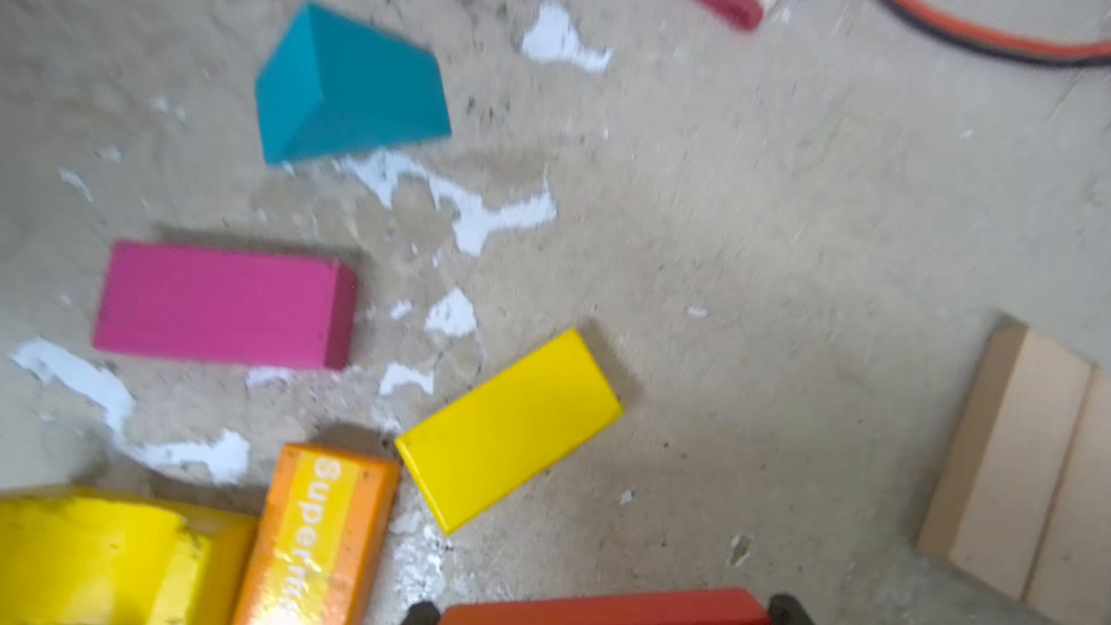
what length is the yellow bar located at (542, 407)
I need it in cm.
Somewhere around 5.7 cm.

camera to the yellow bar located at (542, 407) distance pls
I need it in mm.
That's 143 mm.

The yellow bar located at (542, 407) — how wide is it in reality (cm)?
Looks like 2.7 cm.

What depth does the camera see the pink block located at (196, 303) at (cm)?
Close to 13.8 cm.

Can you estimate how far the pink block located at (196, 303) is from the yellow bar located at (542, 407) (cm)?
roughly 9.7 cm

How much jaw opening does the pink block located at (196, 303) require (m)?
Around 0.028 m, I'd say.

